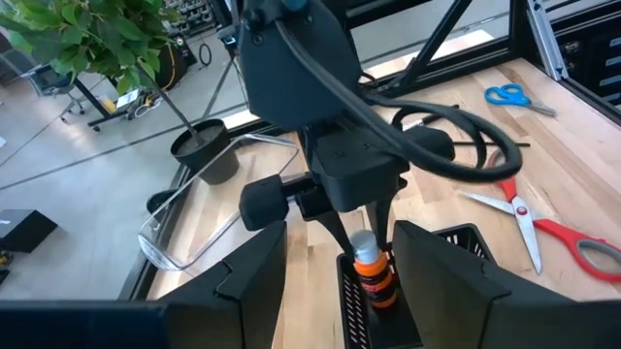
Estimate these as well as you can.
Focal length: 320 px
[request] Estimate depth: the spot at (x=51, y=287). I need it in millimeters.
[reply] 2157 millimeters
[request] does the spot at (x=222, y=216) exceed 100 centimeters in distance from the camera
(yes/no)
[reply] no
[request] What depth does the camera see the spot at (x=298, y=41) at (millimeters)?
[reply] 162 millimeters
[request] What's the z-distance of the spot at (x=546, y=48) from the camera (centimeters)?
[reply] 53 centimeters
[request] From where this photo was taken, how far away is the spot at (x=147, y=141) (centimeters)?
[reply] 348 centimeters
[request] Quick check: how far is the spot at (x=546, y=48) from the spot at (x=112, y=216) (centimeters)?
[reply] 294 centimeters
